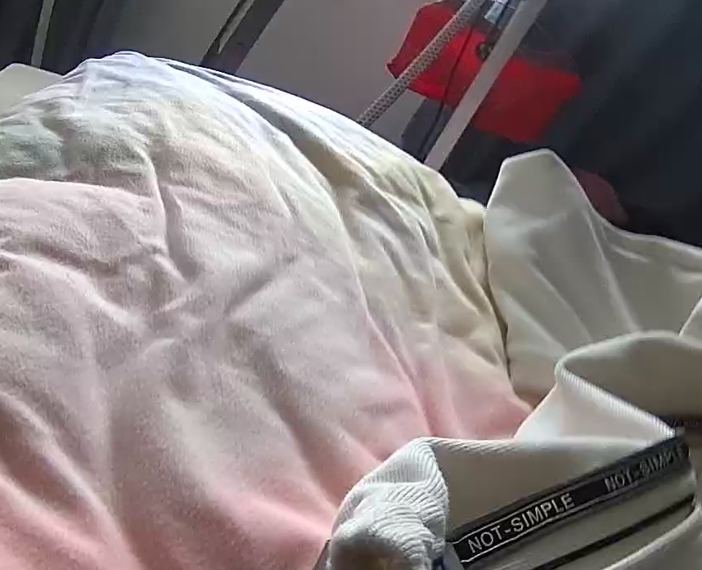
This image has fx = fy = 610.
I want the one farther from the camera, the point at (488,71) or the point at (630,362).

the point at (488,71)

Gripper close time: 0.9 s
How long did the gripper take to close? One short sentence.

The gripper took 0.9 s to close.

Tell me the distance from the viewpoint to the surface at (472,384). In cm, please. A rough figure will do.

around 36cm

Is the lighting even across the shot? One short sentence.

No, the fabric is lit brightly in places while the upper right background is quite dark.

Which is at less depth: the surface at (202,473) or the surface at (340,138)?

the surface at (202,473)

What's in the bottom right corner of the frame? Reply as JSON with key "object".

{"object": "white fabric, likely a garment, with a black lettered stripe"}

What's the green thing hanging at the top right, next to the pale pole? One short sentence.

The thing beside the pale pole at the top right is red, not green.

